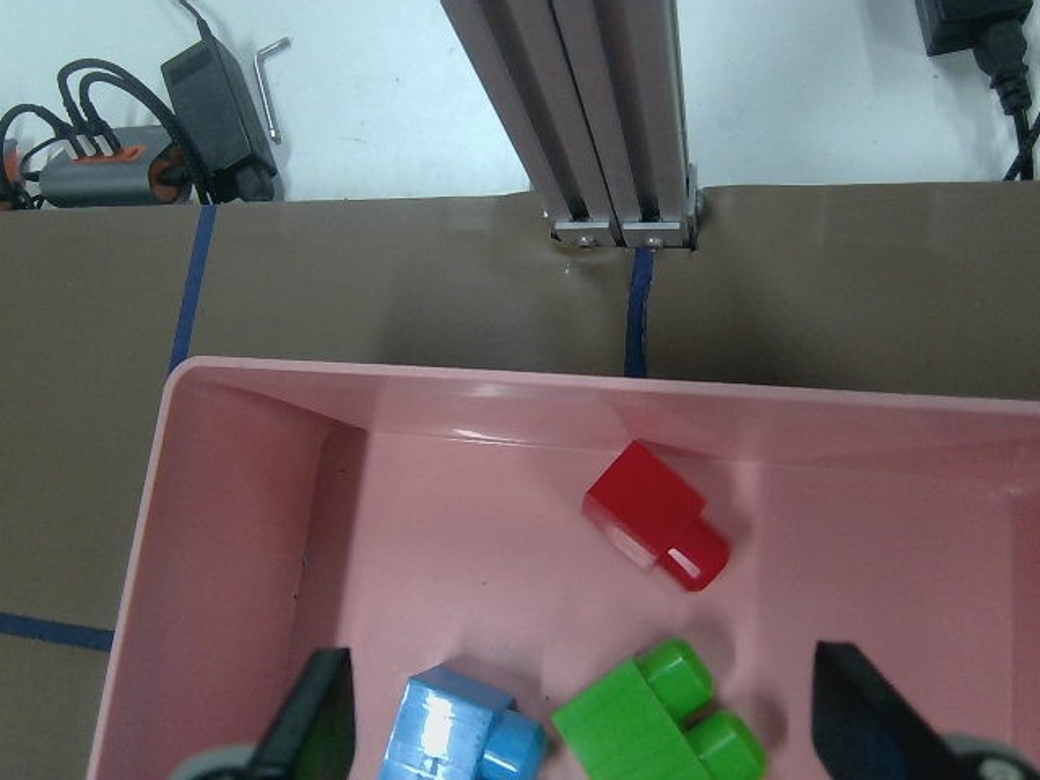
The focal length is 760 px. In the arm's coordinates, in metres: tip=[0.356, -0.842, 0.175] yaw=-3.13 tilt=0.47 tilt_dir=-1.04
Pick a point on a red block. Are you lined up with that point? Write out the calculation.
Red block: at (641, 502)
Spot straight below the gripper: (654, 637)
Error right in the picture ≈ 0.001 m
Error up in the picture ≈ 0.052 m
Picture right, in the arm's axes = (cos(yaw), sin(yaw)) = (cos(-3.13), sin(-3.13)) = (-1.000, -0.012)
Picture up, in the arm's axes = (-sin(yaw), cos(yaw)) = (0.012, -1.000)
Move = error right × picture right + error up × picture up = 0.001 × (-1.000, -0.012) + 0.052 × (0.012, -1.000) = (0.000, -0.052) m
New position = tip + move = (0.356, -0.842) + (0.000, -0.052) = (0.356, -0.894) m
Distance to move = √(0.000² + (-0.052)²) = 0.052 m
Lined up (within 0.02 m)? 0.052 ≥ 0.02, so no
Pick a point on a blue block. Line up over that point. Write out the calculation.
Blue block: at (460, 730)
Spot straight below the gripper: (654, 637)
Error right in the picture ≈ -0.075 m
Error up in the picture ≈ -0.033 m
Picture right, in the arm's axes = (cos(yaw), sin(yaw)) = (cos(-3.13), sin(-3.13)) = (-1.000, -0.012)
Picture up, in the arm's axes = (-sin(yaw), cos(yaw)) = (0.012, -1.000)
Move = error right × picture right + error up × picture up = -0.075 × (-1.000, -0.012) + (-0.033) × (0.012, -1.000) = (0.075, 0.034) m
New position = tip + move = (0.356, -0.842) + (0.075, 0.034) = (0.431, -0.808) m
Distance to move = √(0.075² + 0.034²) = 0.082 m
Already lined up (within 0.02 m)? 0.082 ≥ 0.02, so no
